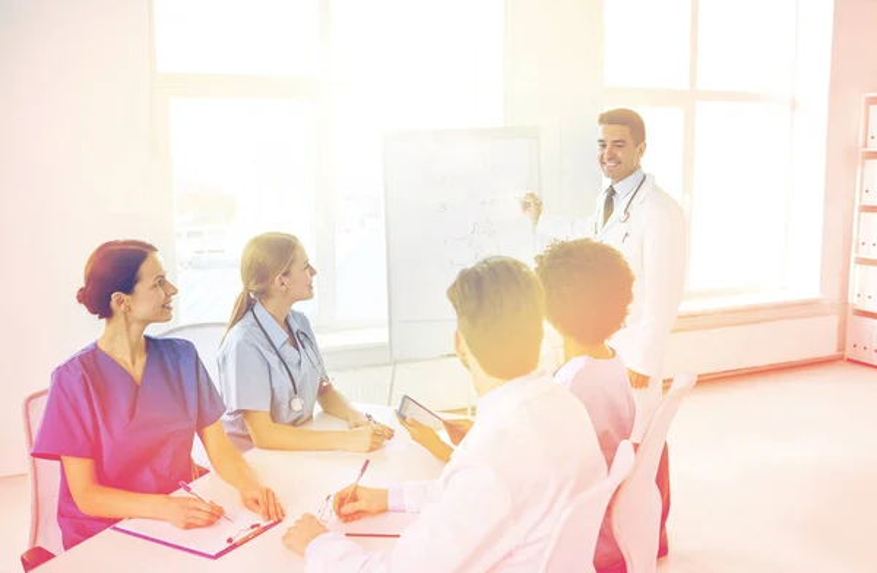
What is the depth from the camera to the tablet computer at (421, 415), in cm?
202.7
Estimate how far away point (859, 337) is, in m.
5.73
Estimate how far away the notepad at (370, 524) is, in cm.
152.1
